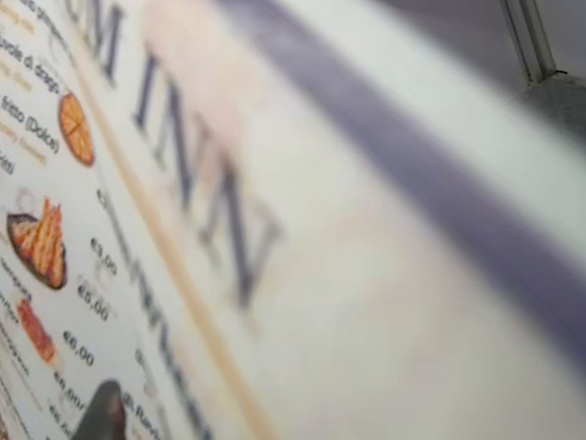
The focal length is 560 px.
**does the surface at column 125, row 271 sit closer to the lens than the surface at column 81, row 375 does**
yep

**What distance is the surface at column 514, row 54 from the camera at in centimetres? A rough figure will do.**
approx. 87 centimetres

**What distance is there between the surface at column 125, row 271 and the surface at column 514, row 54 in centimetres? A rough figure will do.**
approx. 87 centimetres

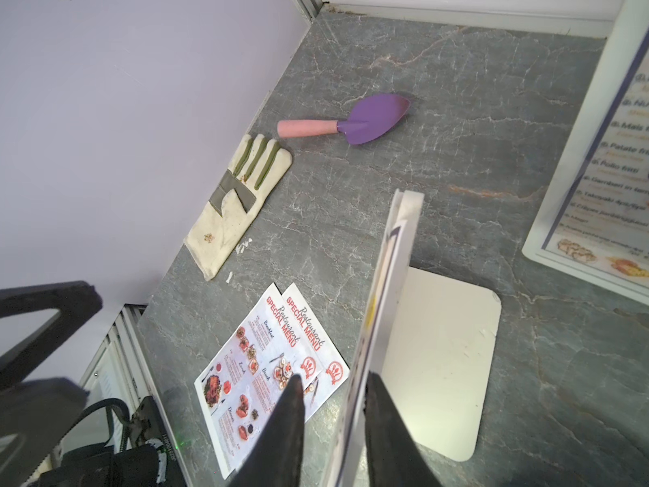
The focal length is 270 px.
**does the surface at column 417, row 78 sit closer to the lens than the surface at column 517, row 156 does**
nope

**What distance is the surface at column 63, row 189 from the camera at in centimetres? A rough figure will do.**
approx. 44 centimetres

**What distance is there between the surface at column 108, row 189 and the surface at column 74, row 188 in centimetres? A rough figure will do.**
approx. 4 centimetres

